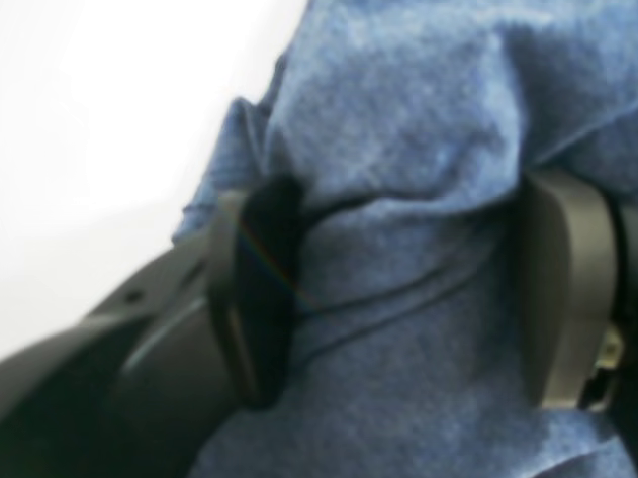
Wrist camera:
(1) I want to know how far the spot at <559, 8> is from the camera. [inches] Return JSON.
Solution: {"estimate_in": 3}
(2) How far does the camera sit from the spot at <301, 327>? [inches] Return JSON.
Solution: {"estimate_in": 4}
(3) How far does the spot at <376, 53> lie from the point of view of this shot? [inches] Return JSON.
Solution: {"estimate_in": 4}
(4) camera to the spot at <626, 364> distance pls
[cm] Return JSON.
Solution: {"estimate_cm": 8}
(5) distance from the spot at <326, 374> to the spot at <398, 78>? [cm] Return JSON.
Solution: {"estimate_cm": 5}
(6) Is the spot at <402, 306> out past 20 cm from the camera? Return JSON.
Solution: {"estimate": false}
